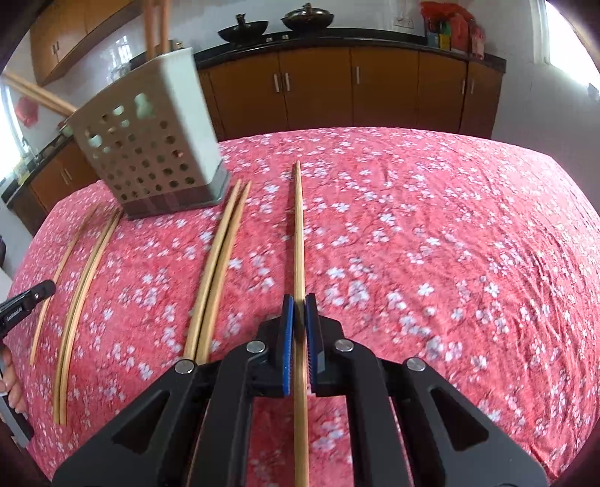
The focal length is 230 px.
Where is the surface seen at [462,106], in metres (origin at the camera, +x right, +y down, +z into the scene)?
(1.076, -0.907, 1.043)

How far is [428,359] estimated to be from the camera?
0.328ft

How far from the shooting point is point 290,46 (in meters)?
0.852

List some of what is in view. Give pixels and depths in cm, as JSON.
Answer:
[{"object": "holder", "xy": [149, 149], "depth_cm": 15.3}]

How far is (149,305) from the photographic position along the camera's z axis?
140 mm

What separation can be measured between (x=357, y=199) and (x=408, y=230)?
52 mm

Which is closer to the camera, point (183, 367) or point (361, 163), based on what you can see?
point (183, 367)

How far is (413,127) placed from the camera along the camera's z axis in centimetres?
121.8

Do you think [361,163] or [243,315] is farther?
[361,163]

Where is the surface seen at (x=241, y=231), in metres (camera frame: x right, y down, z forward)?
(-0.046, -0.009, 0.178)

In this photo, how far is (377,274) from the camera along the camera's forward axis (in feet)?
0.458

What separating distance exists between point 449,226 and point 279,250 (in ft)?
0.448

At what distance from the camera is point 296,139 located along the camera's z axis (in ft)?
0.896

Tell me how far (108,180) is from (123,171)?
0.029m

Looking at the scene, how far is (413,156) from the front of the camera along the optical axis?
230 millimetres

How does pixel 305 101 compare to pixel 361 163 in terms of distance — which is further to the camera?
pixel 305 101

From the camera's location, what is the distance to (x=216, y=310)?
0.133 metres

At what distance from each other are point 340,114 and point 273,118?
38.2cm
